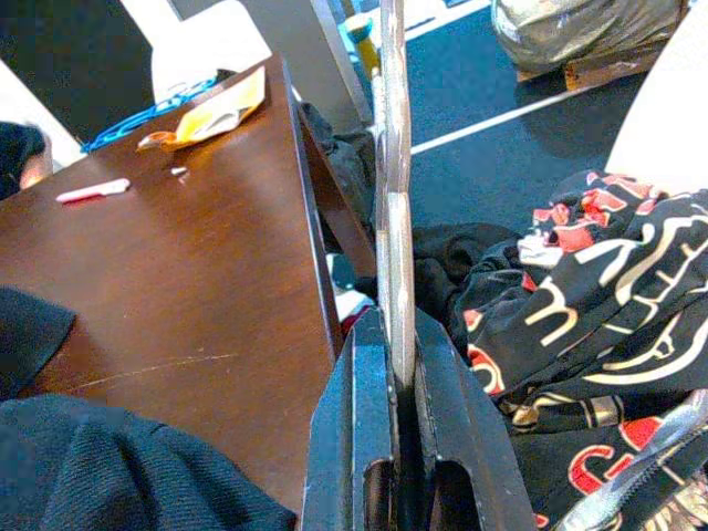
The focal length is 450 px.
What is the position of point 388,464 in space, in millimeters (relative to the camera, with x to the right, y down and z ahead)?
(5, 29, 64)

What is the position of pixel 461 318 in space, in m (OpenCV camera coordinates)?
(0.095, 0.050, 0.392)

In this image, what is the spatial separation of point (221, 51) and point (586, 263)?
0.882 m

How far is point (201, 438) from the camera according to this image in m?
0.197

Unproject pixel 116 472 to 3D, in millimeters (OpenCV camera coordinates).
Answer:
(-73, 65, 138)

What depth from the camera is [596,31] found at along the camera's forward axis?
1.322m

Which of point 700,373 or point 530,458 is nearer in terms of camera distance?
point 700,373

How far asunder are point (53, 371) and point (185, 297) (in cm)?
9.3

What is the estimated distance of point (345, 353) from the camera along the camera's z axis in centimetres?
8.4

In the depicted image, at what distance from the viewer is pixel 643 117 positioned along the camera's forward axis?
364 millimetres

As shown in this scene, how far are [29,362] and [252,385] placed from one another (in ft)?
0.571

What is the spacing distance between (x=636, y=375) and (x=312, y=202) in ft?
0.772

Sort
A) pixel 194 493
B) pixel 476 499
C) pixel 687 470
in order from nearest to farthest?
1. pixel 476 499
2. pixel 194 493
3. pixel 687 470

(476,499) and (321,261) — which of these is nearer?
(476,499)

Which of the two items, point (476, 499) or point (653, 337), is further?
point (653, 337)

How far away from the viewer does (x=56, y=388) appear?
0.876ft

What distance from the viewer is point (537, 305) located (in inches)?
11.59

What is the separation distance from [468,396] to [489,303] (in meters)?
0.335

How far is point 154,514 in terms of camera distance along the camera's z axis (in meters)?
0.135

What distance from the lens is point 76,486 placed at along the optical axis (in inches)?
5.09

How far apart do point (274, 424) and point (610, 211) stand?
27.0cm

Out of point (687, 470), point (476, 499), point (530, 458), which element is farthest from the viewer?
point (530, 458)

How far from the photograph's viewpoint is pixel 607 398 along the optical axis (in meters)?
0.288
